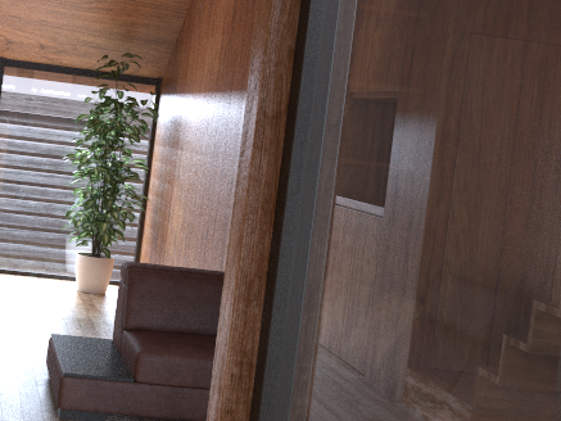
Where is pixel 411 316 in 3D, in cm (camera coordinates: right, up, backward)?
(17, -13, -150)

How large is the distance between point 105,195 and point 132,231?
2.46 ft

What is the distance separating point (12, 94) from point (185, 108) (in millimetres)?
1577

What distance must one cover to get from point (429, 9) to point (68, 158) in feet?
20.7

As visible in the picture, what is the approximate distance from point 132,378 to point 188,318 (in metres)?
0.52

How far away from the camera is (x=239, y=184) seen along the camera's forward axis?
213cm

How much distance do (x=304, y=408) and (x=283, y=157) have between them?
45cm

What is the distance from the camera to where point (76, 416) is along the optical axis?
455 centimetres

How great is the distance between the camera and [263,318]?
2077 mm

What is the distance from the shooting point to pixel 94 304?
24.2ft

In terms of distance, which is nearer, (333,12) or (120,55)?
(333,12)

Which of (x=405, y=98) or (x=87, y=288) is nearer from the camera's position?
(x=405, y=98)

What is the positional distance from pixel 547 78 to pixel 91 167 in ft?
22.4

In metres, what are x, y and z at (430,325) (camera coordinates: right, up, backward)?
(0.18, -0.14, -1.44)

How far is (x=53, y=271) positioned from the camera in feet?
27.2

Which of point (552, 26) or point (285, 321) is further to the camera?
point (285, 321)

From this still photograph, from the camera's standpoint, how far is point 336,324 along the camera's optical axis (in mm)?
1779

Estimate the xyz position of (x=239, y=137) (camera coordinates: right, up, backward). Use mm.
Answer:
(-207, 365, -5739)

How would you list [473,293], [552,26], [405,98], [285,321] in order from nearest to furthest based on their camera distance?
[552,26]
[473,293]
[405,98]
[285,321]

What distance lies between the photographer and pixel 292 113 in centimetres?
204

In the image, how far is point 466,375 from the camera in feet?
4.38

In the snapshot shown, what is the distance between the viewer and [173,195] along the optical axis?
7330 millimetres

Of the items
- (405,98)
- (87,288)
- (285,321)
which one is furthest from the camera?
(87,288)
